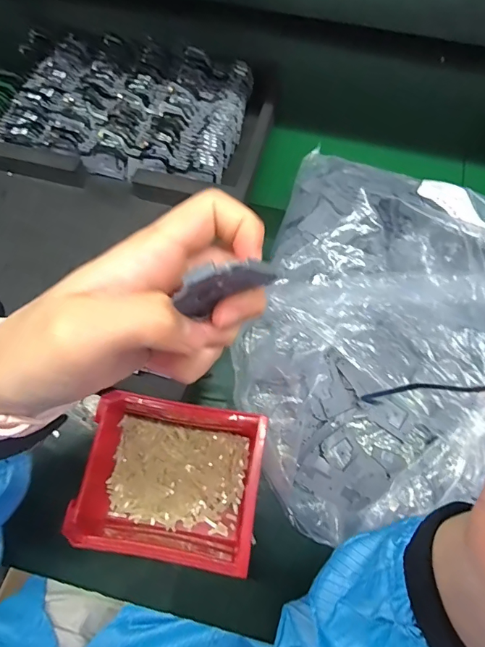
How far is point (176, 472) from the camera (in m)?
0.283
